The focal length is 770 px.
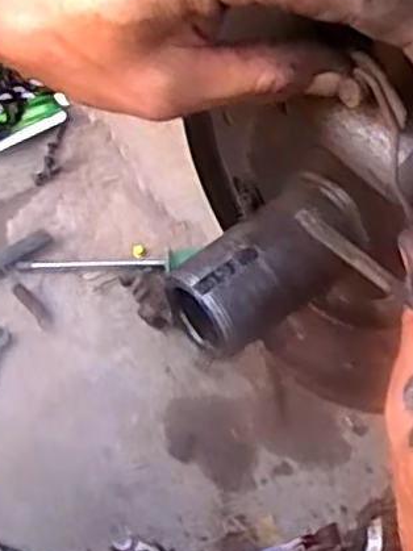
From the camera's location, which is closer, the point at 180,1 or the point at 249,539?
the point at 180,1

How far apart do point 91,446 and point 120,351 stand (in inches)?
3.82

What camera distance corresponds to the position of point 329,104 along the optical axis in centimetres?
28.2

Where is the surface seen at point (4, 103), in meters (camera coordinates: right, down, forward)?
(-0.227, -0.194, 0.853)

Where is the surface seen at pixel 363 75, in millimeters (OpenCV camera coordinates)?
(51, -66, 264)

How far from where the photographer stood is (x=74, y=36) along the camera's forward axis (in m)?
0.242

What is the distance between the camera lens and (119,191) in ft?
2.739

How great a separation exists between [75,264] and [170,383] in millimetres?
156

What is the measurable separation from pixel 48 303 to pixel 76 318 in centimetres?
3.6

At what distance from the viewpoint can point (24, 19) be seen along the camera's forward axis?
0.248m

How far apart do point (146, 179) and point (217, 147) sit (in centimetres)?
40.9

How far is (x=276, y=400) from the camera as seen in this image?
74.4 cm

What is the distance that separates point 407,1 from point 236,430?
554 millimetres

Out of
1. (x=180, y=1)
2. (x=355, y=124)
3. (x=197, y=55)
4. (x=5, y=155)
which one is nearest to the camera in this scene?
(x=180, y=1)

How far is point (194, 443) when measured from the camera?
2.386 feet

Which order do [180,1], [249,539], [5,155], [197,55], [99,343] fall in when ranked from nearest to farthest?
[180,1] → [197,55] → [249,539] → [99,343] → [5,155]

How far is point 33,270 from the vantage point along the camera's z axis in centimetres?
78.5

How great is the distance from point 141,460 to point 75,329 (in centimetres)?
14.6

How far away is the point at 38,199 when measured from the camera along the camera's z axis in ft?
2.717

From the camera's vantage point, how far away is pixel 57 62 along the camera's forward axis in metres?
0.254

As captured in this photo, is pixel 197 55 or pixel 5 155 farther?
pixel 5 155

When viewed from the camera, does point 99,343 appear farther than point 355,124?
Yes

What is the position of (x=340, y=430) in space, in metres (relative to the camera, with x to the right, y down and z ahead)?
(0.122, 0.144, 0.737)
